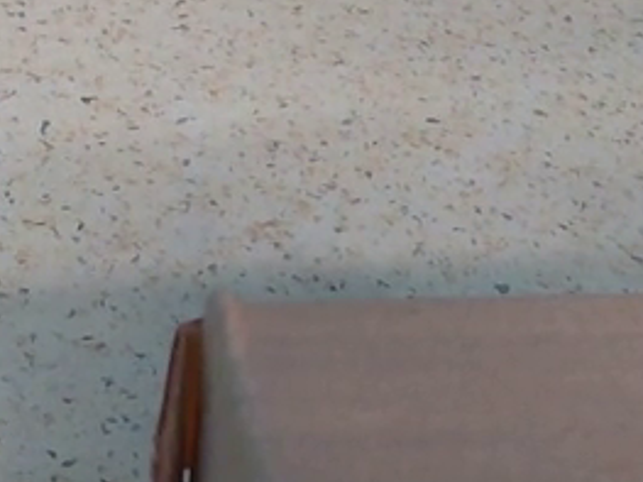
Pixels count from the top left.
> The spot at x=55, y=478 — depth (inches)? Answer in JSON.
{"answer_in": 8.0}
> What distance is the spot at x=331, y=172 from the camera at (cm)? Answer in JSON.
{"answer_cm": 29.3}
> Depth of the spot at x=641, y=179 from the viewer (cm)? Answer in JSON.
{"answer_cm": 32.5}
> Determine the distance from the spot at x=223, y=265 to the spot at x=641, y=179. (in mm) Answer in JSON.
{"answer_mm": 146}
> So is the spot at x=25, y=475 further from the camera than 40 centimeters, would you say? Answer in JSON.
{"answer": false}
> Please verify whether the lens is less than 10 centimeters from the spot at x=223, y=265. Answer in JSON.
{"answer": false}
